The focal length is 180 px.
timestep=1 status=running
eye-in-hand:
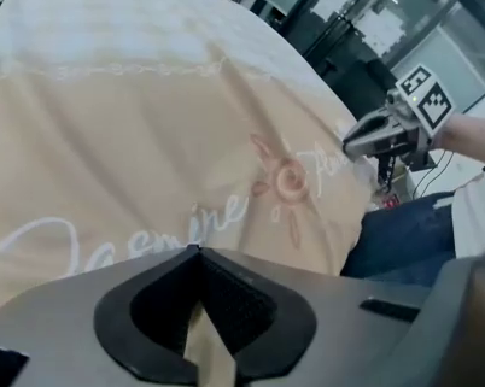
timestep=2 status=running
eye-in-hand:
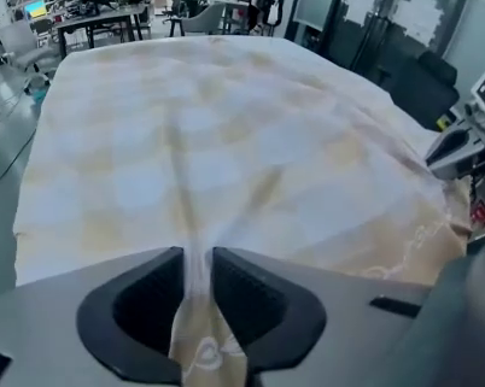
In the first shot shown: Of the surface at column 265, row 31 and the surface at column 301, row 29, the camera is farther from the surface at column 301, row 29.
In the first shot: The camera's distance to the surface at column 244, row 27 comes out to 0.35 m.
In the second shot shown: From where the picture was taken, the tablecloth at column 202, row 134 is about 0.17 m away.
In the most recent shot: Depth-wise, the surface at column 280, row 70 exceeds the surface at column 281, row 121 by 0.12 m.
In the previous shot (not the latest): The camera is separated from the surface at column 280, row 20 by 2.38 m.
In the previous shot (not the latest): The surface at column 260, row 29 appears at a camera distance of 0.42 m.
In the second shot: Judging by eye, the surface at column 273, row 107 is 0.23 m from the camera.
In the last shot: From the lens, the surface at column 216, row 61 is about 0.29 m away.
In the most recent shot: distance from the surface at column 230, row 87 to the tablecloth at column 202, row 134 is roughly 0.12 m
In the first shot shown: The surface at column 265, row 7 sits 2.45 m from the camera.
